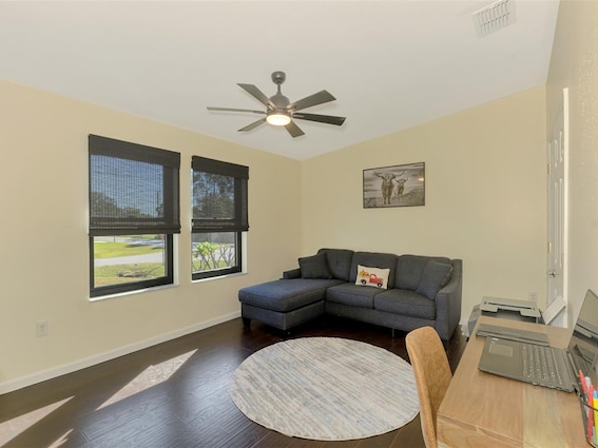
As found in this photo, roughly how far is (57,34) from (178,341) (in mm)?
2973

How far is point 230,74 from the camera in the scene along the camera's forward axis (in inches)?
104

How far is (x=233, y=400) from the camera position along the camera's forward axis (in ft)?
7.77

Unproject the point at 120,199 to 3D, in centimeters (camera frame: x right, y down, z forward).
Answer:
(-181, -25, 315)

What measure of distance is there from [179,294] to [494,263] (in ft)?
12.5

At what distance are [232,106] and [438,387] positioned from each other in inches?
116

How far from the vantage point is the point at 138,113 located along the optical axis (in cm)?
322

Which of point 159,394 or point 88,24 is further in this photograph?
point 159,394

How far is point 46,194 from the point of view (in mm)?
2659

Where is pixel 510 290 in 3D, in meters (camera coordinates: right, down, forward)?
(2.51, 0.79, 3.80)

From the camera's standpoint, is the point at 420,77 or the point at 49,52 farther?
the point at 420,77

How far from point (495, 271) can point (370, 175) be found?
6.72ft

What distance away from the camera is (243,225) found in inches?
175

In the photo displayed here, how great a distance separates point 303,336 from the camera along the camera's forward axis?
12.1 ft

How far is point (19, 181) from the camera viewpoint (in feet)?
8.26

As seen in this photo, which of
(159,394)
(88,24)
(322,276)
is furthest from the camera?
(322,276)

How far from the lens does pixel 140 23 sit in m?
1.98

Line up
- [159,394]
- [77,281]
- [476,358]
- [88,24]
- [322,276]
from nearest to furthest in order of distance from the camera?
1. [476,358]
2. [88,24]
3. [159,394]
4. [77,281]
5. [322,276]

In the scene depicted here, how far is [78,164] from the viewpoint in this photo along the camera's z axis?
112 inches

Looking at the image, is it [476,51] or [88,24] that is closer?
[88,24]

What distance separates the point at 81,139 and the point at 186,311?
2.13 m

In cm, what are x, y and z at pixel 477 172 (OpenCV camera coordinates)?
(222, -64, 399)

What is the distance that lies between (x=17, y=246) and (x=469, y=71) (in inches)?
167
